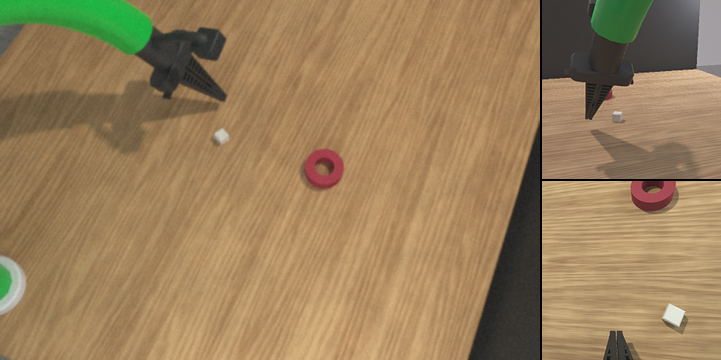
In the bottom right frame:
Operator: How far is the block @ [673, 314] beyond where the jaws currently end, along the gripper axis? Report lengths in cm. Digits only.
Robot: 0.7
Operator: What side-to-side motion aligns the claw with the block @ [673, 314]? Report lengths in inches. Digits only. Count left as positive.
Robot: -2.4
